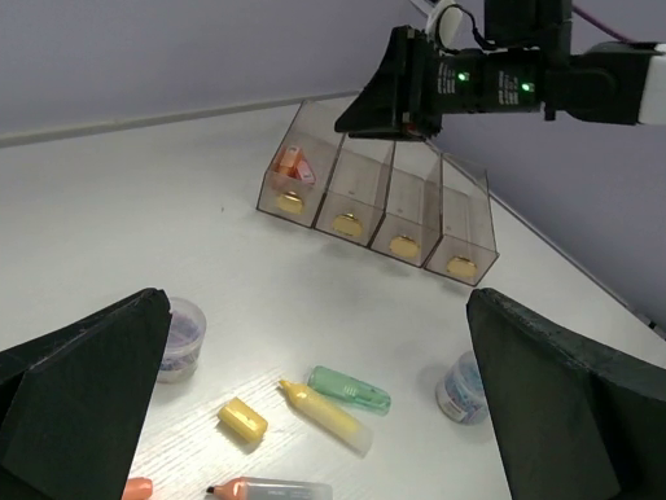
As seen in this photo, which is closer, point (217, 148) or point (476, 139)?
point (217, 148)

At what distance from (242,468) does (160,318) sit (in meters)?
0.325

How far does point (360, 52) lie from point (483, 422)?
72.1 centimetres

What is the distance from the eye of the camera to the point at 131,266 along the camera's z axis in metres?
0.535

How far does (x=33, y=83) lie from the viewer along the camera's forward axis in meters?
0.615

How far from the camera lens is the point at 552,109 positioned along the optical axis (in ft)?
1.397

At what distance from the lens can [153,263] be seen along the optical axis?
548 mm

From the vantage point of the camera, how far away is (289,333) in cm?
53.8

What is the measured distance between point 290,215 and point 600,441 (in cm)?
59.5

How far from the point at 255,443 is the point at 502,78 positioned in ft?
1.276

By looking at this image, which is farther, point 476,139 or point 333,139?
point 476,139

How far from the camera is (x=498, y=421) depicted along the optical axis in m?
0.126

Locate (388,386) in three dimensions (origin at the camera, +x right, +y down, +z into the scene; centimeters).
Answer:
(5.8, 14.3, 53.1)

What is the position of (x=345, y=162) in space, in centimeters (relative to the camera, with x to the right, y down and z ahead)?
(1.9, -13.8, 80.0)

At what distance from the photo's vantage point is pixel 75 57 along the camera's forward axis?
627mm

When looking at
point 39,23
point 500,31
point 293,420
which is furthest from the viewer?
point 39,23

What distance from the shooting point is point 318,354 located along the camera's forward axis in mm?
532

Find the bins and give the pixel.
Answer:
[372,193]
